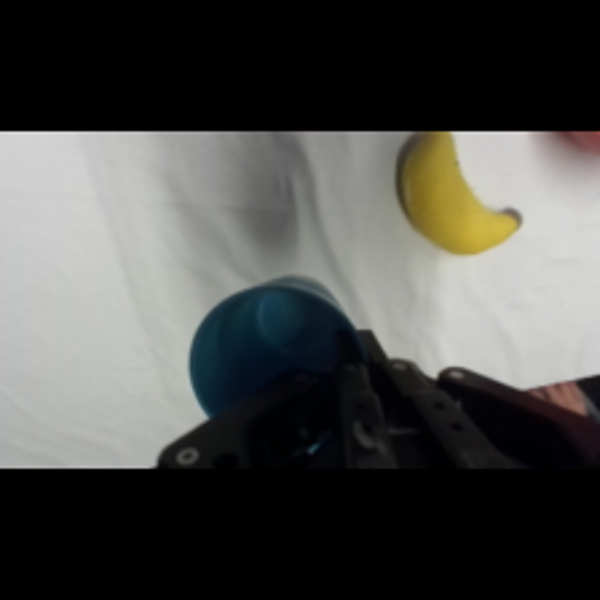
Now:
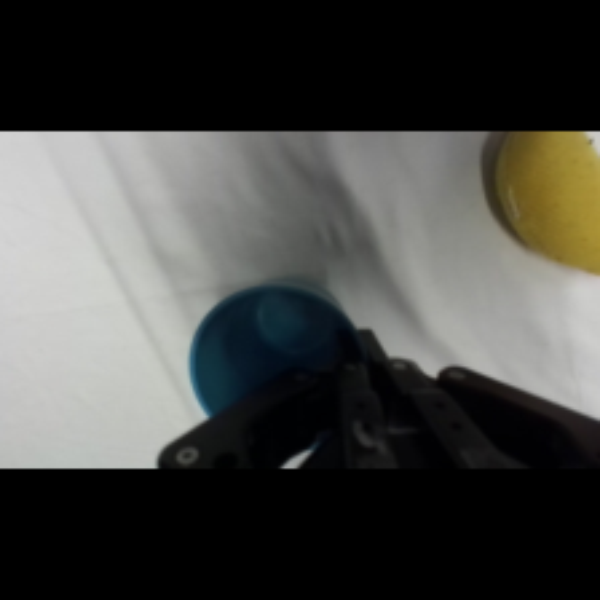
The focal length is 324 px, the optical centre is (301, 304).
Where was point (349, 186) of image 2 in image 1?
[306, 152]
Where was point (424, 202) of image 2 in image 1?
[355, 177]
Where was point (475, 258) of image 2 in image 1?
[381, 226]
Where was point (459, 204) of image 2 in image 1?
[377, 185]
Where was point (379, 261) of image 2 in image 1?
[317, 213]
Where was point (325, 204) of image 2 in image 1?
[287, 162]
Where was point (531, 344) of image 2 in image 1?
[406, 294]
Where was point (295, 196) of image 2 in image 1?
[266, 150]
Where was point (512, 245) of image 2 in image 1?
[406, 222]
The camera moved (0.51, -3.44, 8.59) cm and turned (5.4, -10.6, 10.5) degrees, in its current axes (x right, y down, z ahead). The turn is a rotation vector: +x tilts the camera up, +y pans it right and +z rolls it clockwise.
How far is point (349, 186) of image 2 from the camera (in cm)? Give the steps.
Match in image 1: (306, 152)
Lens distortion: small
With the camera's turn undone = (306, 152) rotated by (-5.4, 10.6, -10.5) degrees = (341, 182)
Disparity in x = 341 - 349 = -8 px, too small to triangulate
Depth ~ 20.9 cm
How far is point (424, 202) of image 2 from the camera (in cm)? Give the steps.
Match in image 1: (355, 177)
Lens distortion: small
With the camera's turn undone = (355, 177) rotated by (-5.4, 10.6, -10.5) degrees = (394, 193)
Disparity in x = 394 - 424 = -30 px
Pixels from centre = 394 - 301 = 93 px
Depth = (focal length * move right - pixels from centre * move ahead) / disparity = (324 * 0.51 - 93 * 8.59) / (-30) = (165.24 - 798.87) / (-30) = -633.63 / (-30) = 21.1 cm
